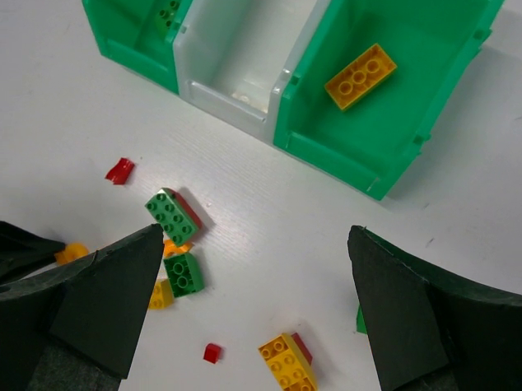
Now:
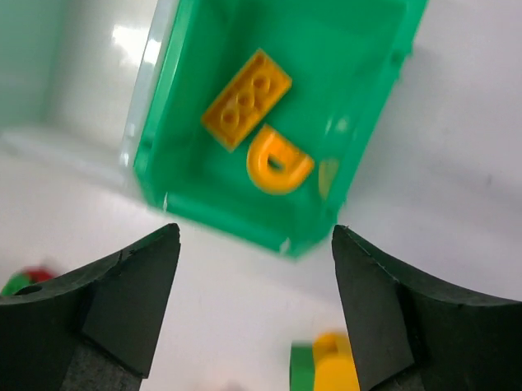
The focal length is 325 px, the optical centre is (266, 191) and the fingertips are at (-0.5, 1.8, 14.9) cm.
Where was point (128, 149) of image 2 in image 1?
[279, 85]
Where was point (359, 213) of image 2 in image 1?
[434, 186]
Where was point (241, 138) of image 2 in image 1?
[350, 104]
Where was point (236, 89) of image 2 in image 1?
[353, 69]
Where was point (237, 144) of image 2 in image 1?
[347, 108]
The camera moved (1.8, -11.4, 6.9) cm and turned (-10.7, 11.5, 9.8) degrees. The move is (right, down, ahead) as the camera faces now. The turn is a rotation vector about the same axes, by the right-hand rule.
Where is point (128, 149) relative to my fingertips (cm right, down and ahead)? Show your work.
Same point in image 1: (279, 85)
Lens distortion: small
With the camera's turn undone = (279, 85) rotated by (10.7, -11.5, -9.8) degrees = (186, 15)
Parallax in y = 15 - 149 = -134 px
Pixels from centre = 15 - 191 = -176 px
Depth = (focal length * move down - pixels from centre * move ahead) / parallax = (325 * (-11.4) - (-176) * 6.9) / (-134) = (-3705 - (-1214.4)) / (-134) = -2490.6 / (-134) = 18.6 cm
Right of the camera = (x - centre x) * depth / focal length = (128 - 266) * 18.6 / 325 = -7.9 cm
Down from the camera = (y - centre y) * depth / focal length = (149 - 191) * 18.6 / 325 = -2.4 cm
From the fingertips = (right, down, depth) - fingertips = (-7.9, -2.4, 18.6) - (-0.5, 1.8, 14.9) = (-7.4, -4.2, 3.7) cm
Between the fingers? no
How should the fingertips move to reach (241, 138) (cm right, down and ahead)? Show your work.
Same point in image 1: (350, 104)
Lens distortion: small
With the camera's turn undone = (350, 104) rotated by (10.7, -11.5, -9.8) degrees = (265, 30)
Parallax in y = 30 - 138 = -108 px
Pixels from centre = 30 - 191 = -161 px
Depth = (focal length * move down - pixels from centre * move ahead) / parallax = (325 * (-11.4) - (-161) * 6.9) / (-108) = (-3705 - (-1110.9)) / (-108) = -2594.1 / (-108) = 24.0 cm
Right of the camera = (x - centre x) * depth / focal length = (241 - 266) * 24.0 / 325 = -1.8 cm
Down from the camera = (y - centre y) * depth / focal length = (138 - 191) * 24.0 / 325 = -3.9 cm
From the fingertips = (right, down, depth) - fingertips = (-1.8, -3.9, 24.0) - (-0.5, 1.8, 14.9) = (-1.3, -5.7, 9.1) cm
Between the fingers? no
